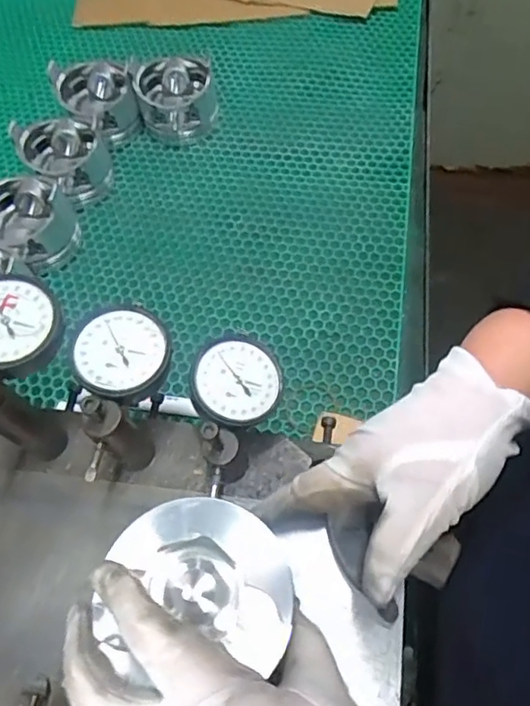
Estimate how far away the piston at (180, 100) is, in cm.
65.9
